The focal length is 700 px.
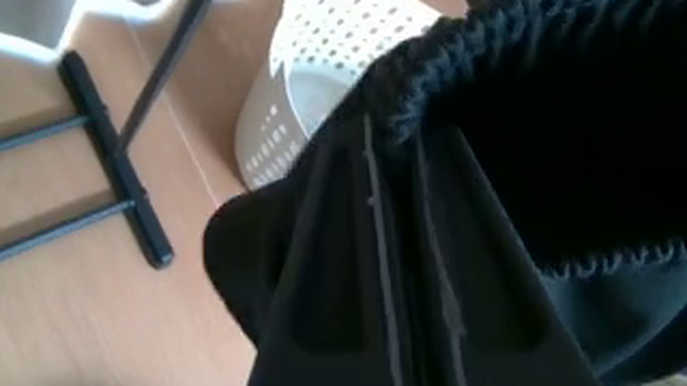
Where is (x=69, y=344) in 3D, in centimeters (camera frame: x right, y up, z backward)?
(-42.6, -23.6, -109.4)

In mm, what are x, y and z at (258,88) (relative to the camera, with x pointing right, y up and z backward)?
(-141, 177, -1178)

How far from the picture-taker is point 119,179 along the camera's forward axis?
3.944 feet

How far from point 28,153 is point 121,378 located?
0.407 metres

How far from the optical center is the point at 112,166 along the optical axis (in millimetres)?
1207

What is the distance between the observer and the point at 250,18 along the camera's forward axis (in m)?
1.467

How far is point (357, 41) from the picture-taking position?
132.3 centimetres

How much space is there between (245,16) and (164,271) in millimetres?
582

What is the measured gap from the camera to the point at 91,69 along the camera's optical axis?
4.098ft

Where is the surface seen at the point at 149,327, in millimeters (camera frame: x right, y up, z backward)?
(-319, -221, -1156)

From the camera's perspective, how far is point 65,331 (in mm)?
1099

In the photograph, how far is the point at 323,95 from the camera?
1375 millimetres

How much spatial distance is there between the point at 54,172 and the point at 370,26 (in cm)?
61.6

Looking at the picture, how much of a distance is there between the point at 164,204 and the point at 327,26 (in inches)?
17.17

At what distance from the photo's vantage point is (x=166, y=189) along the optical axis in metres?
1.248

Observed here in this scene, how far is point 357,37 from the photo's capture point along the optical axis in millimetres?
1311
